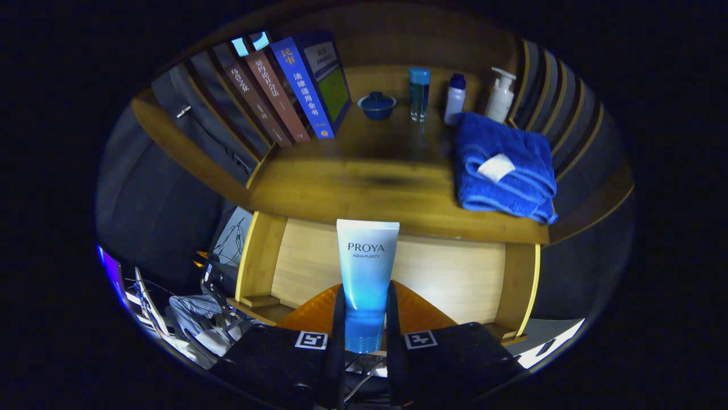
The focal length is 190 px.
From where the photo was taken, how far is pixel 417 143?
0.300 metres

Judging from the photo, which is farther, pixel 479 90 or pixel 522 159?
pixel 479 90

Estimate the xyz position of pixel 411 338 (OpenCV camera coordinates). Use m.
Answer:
(0.019, 0.063, 0.062)

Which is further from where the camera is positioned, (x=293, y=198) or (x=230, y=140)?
(x=230, y=140)

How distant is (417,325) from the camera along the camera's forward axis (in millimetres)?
76

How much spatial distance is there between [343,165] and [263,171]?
0.169m

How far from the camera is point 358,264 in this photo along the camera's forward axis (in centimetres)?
11.8

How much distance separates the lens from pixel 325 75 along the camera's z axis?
0.776 feet

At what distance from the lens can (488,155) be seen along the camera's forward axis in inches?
7.44

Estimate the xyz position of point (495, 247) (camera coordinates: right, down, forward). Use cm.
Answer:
(23.9, 7.5, 28.6)

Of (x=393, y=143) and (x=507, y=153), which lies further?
(x=393, y=143)

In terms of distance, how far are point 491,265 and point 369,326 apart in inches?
10.84

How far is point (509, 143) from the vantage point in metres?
0.191

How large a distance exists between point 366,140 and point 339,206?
0.512 ft

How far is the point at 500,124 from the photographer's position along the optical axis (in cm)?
20.9

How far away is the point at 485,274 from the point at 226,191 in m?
0.490

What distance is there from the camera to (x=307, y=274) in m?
0.333
